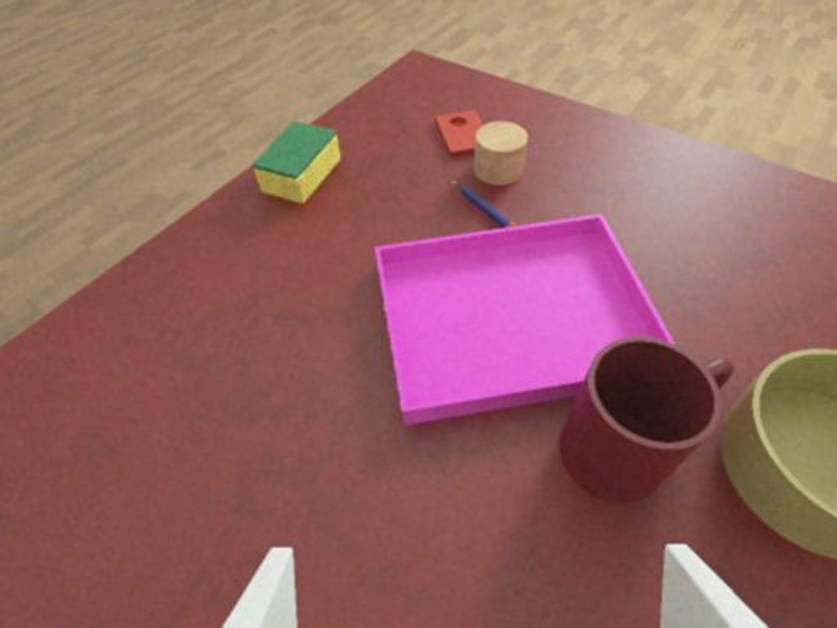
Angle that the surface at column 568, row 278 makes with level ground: 0°
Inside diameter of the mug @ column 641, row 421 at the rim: 7 cm
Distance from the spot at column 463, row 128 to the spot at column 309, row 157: 19 cm
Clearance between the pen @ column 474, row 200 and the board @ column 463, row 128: 5 cm
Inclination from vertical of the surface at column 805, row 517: 2°
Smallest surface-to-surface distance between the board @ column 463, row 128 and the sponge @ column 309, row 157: 12 cm
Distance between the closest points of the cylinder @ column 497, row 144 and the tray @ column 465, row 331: 9 cm
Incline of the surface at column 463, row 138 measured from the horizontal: 0°
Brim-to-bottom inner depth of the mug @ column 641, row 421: 9 cm
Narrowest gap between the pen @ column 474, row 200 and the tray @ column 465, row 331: 1 cm
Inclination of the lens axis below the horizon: 53°
